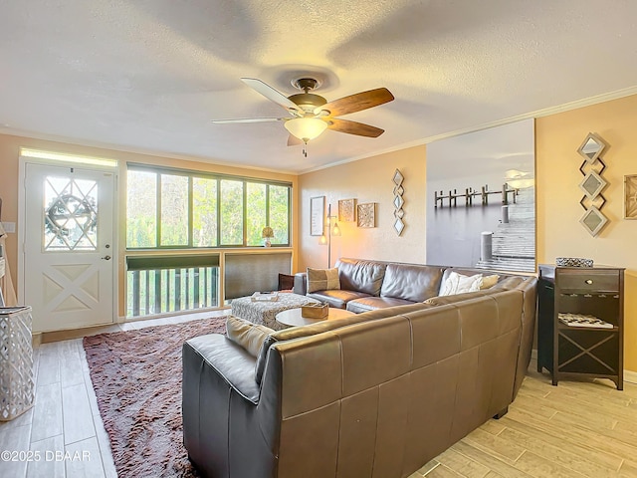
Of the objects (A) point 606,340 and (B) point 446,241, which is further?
(B) point 446,241

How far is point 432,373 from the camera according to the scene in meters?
1.59

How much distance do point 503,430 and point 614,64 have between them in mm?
2598

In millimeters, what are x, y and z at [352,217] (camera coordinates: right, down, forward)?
(542, -337, 5344)

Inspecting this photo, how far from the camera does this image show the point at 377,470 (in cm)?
144

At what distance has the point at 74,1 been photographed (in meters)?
1.73

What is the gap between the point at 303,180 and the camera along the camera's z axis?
6.43 m

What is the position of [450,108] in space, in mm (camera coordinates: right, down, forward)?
(1247, -1237, 3203)

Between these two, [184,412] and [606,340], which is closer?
[184,412]

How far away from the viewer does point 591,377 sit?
2828 millimetres

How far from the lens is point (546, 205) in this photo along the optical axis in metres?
3.28

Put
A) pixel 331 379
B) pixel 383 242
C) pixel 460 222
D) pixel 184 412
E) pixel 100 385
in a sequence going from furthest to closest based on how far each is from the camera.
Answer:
pixel 383 242 → pixel 460 222 → pixel 100 385 → pixel 184 412 → pixel 331 379

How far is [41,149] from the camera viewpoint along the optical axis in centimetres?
411

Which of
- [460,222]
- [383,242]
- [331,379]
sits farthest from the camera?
[383,242]

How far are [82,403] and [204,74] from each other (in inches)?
101

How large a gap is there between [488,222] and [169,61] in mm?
3323

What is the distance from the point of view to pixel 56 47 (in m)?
2.16

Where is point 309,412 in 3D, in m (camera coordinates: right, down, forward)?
(-0.03, 0.60, 1.16)

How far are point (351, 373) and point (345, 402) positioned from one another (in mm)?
107

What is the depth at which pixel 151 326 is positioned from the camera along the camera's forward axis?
442 centimetres

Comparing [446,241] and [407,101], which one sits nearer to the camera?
[407,101]

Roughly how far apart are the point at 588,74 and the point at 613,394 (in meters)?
2.45

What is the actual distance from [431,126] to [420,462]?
3242 millimetres
